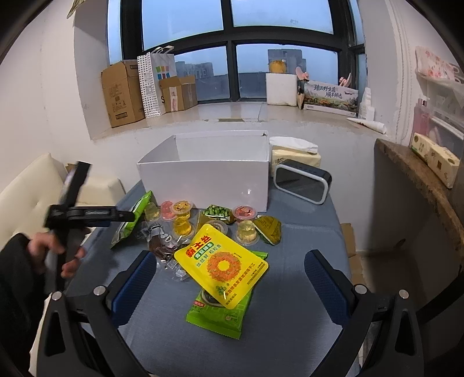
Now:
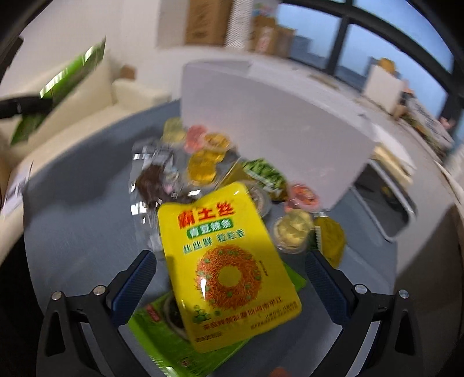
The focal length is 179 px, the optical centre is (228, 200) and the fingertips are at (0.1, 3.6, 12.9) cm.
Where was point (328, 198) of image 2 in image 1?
[258, 205]
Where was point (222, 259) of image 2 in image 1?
[216, 260]
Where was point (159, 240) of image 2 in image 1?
[181, 270]
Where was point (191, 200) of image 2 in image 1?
[186, 244]
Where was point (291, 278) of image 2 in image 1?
[256, 254]
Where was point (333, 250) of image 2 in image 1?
[270, 231]
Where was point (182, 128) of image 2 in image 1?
[156, 207]
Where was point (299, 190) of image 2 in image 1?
[240, 210]
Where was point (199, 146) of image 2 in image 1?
[172, 214]
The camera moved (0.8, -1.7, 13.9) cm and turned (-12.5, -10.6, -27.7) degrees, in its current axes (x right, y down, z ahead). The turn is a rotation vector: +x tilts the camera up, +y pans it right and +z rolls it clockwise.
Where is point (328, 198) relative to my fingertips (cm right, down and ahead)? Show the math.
Match in image 1: (258, 205)
Lens distortion: too large to triangulate
Depth by eye ≈ 20.1 cm
Right of the camera ≈ 12.7 cm
Down from the camera ≈ -0.3 cm
From the fingertips = (right, down, depth) - fingertips = (12.7, -0.3, 20.1) - (0.1, 3.6, 12.9) = (12.6, -3.9, 7.2) cm
Is that point where the fingertips would close? no
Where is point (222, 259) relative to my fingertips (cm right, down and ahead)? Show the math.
Match in image 1: (216, 260)
Lens distortion: small
Corrected for the turn = (216, 260) rotated by (12.5, 10.6, 27.7) degrees = (232, 216)
Disparity in y = 216 - 259 = -43 px
Pixels from centre = 216 - 200 = 16 px
Depth = (focal length · move down - pixels from centre · move ahead) / disparity = (179 · (-1.7) - 16 · 13.9) / (-43) = (-304.3 - 222.4) / (-43) = -526.7 / (-43) = 12.2 cm
Right of the camera ≈ -0.4 cm
Down from the camera ≈ 4.2 cm
From the fingertips = (right, down, depth) - fingertips = (-0.4, 4.2, 12.2) - (0.1, 3.6, 12.9) = (-0.5, 0.6, -0.7) cm
Is that point where the fingertips would close? yes
